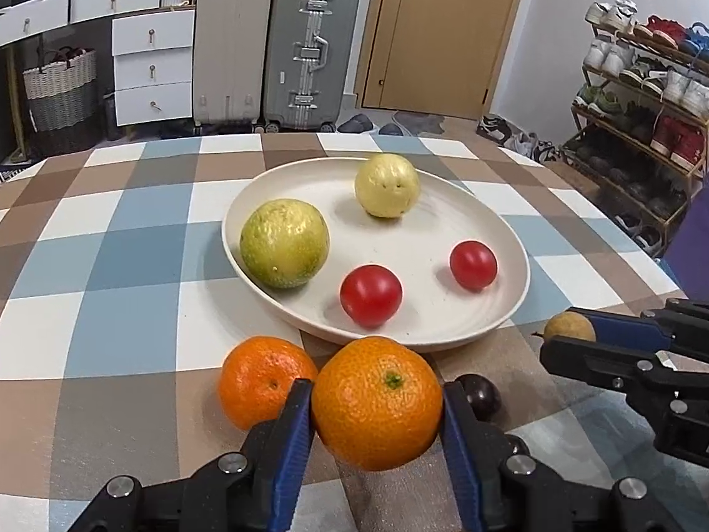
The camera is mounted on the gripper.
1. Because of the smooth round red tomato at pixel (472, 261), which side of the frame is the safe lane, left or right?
left
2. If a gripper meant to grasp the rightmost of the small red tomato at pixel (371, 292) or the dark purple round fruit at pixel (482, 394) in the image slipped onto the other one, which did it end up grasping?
the small red tomato
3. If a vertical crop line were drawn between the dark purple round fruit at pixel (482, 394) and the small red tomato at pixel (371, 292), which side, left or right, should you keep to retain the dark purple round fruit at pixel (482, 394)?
right
